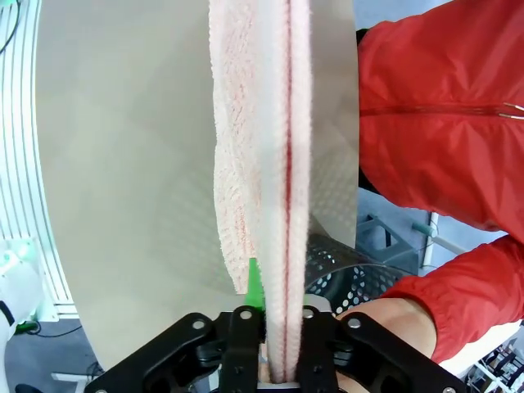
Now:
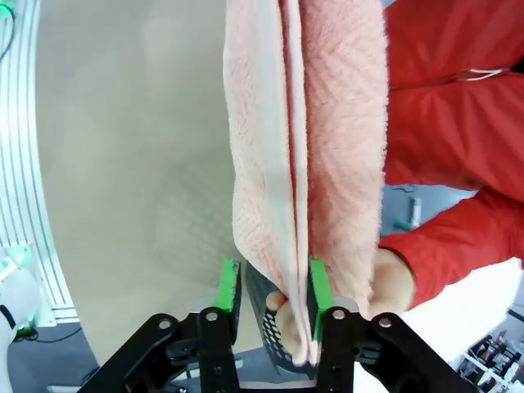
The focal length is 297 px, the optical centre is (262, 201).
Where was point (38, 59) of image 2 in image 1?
[40, 47]
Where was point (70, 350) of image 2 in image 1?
[76, 340]
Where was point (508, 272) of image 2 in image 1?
out of view
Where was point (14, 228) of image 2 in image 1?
[17, 221]
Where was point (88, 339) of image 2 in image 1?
[88, 337]
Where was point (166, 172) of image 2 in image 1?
[172, 169]
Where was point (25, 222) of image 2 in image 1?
[28, 215]
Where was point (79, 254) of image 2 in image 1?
[79, 252]
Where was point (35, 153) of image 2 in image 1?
[39, 145]
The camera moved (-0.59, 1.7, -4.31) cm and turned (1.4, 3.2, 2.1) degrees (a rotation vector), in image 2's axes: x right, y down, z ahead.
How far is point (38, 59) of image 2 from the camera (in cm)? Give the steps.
Match in image 1: (40, 47)
Lens distortion: too large to triangulate
Depth by eye: about 39.7 cm
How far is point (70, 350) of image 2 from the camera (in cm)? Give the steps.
Match in image 1: (76, 340)
Lens distortion: too large to triangulate
Depth by eye: about 140.9 cm
